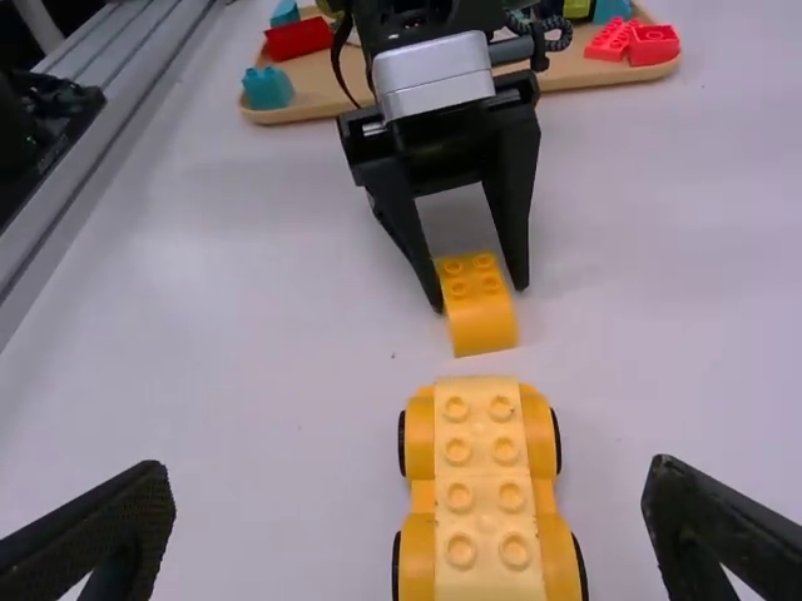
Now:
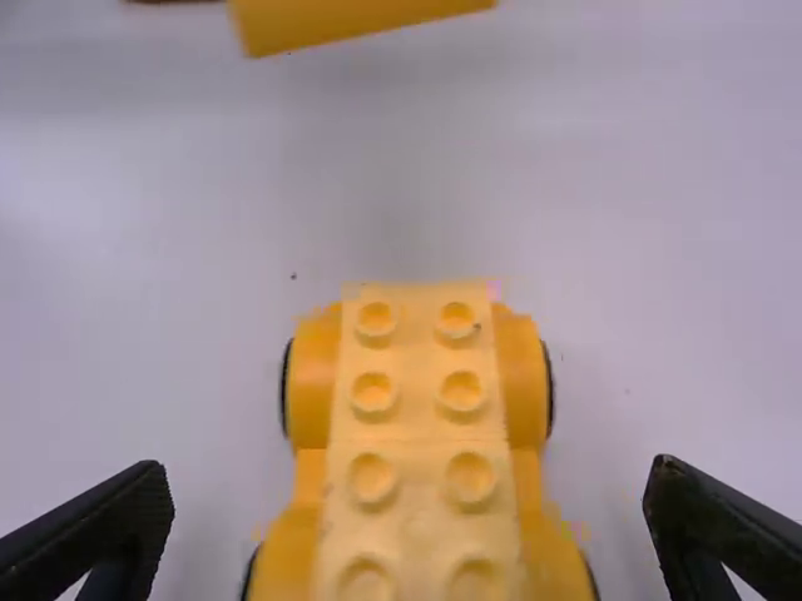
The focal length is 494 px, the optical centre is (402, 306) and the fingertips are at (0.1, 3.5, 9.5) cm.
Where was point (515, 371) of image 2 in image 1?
[534, 432]
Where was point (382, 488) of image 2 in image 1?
[465, 501]
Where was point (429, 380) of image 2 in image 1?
[487, 442]
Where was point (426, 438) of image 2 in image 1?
[487, 475]
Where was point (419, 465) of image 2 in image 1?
[484, 489]
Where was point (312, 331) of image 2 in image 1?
[417, 412]
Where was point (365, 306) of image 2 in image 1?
[448, 399]
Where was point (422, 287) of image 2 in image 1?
[479, 385]
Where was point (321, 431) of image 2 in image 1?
[429, 470]
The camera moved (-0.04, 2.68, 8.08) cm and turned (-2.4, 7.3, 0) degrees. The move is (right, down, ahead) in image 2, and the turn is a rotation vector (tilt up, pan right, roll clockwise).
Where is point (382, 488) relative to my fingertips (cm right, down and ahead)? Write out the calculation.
Same point in image 1: (465, 501)
Lens distortion: small, but the point shifts too little to triangulate reliably
Estimated depth ≈ 8.0 cm
Right of the camera = (x − centre x) × depth ÷ focal length = (382 − 402) × 8.0 ÷ 494 = -0.3 cm
Down from the camera = (y − centre y) × depth ÷ focal length = (488 − 306) × 8.0 ÷ 494 = 2.9 cm
From the fingertips = (right, down, depth) − fingertips = (-0.3, 2.9, 8.0) − (0.1, 3.5, 9.5) = (-0.4, -0.6, -1.5) cm
Between the fingers? maybe
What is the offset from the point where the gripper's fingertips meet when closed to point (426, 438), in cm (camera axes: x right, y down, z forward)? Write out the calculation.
Same point in image 1: (487, 475)
Lens distortion: small, but the point shifts too little to triangulate reliably
Estimated depth ≈ 8.6 cm
Right of the camera = (x − centre x) × depth ÷ focal length = (426 − 402) × 8.6 ÷ 494 = 0.4 cm
Down from the camera = (y − centre y) × depth ÷ focal length = (438 − 306) × 8.6 ÷ 494 = 2.3 cm
From the fingertips = (right, down, depth) − fingertips = (0.4, 2.3, 8.6) − (0.1, 3.5, 9.5) = (0.3, -1.2, -0.9) cm
Between the fingers? maybe
